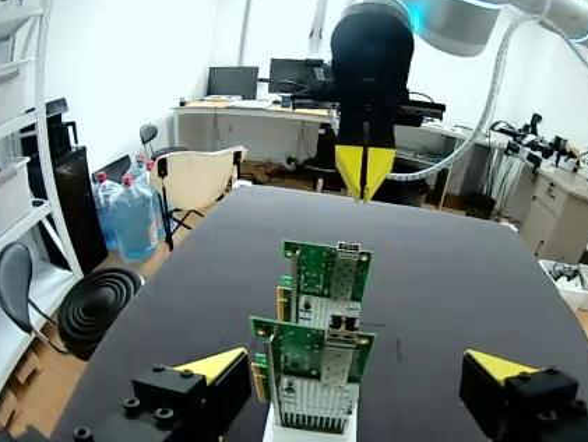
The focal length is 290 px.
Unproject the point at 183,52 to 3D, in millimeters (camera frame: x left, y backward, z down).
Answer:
(1161, -2412, -1641)

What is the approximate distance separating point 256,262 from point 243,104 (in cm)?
235.6

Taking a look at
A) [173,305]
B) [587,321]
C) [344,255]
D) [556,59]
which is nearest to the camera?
[344,255]

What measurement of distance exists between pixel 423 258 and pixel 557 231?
1.65 metres

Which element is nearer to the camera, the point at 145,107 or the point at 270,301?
the point at 270,301

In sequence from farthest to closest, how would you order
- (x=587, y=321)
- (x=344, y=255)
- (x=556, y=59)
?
1. (x=556, y=59)
2. (x=587, y=321)
3. (x=344, y=255)

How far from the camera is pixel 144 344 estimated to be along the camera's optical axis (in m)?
0.29

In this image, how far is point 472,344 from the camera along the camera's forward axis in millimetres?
288

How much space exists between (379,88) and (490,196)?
2.63 m

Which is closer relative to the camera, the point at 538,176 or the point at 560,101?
the point at 538,176

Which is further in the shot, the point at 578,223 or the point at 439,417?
the point at 578,223

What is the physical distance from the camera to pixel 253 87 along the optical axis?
2.80 m

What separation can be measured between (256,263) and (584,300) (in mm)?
2024

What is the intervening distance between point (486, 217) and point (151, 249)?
259.2cm

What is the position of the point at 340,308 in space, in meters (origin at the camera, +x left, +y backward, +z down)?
(-0.035, -0.224, 0.069)

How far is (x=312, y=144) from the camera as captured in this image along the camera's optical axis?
9.575 feet

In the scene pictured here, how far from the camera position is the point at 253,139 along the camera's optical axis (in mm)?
3052

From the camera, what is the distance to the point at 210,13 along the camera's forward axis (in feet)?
8.29

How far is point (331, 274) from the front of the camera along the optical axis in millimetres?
214

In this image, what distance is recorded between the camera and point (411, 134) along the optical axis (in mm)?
2576

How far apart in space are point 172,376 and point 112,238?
6.398ft

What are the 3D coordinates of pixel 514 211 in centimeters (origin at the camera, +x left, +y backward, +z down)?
(-177.6, -190.6, -11.4)

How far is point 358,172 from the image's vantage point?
0.21 m
